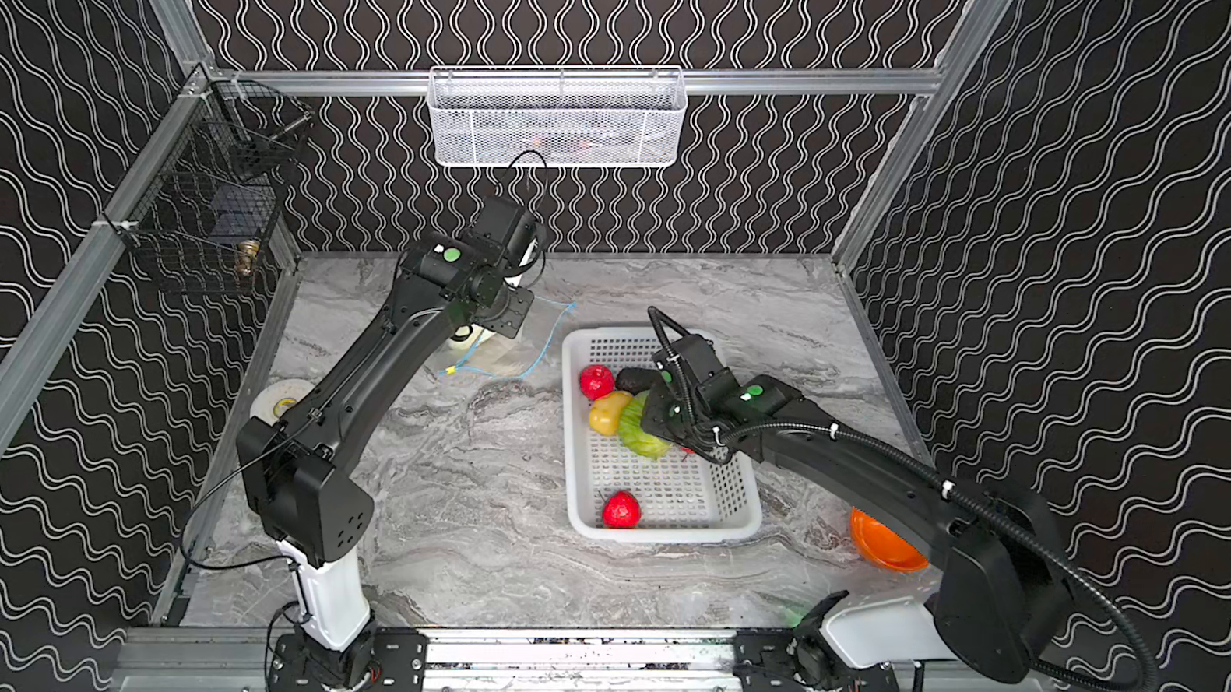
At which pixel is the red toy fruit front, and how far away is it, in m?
(620, 510), 0.833 m
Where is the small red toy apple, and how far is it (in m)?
(597, 381), 0.971 m
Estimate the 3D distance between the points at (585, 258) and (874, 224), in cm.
58.1
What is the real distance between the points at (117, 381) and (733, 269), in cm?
107.4
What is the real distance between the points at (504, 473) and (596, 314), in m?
0.37
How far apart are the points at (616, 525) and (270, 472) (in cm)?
50.5
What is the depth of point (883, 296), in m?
1.14
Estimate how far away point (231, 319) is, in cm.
105.9
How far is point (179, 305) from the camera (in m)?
0.90
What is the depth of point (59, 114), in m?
0.66
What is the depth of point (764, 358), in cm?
107.2
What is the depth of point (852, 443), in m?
0.53
